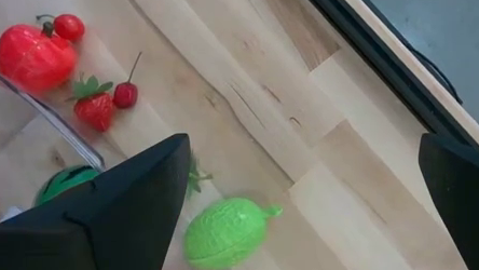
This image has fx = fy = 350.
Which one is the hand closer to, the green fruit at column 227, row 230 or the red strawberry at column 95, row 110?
green fruit
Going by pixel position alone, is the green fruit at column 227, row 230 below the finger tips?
yes
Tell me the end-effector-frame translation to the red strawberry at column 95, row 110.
172 mm left, then 69 mm down, then 179 mm forward
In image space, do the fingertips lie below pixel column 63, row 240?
no
